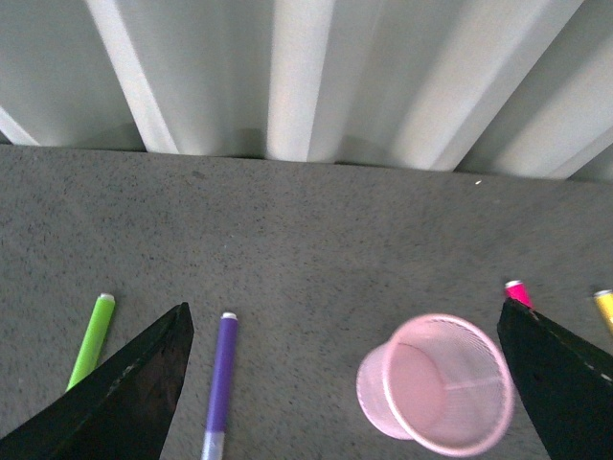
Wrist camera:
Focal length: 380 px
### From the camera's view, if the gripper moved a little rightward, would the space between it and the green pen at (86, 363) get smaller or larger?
Larger

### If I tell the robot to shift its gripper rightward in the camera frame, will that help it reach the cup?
Yes

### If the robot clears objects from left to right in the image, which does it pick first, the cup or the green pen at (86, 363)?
The green pen

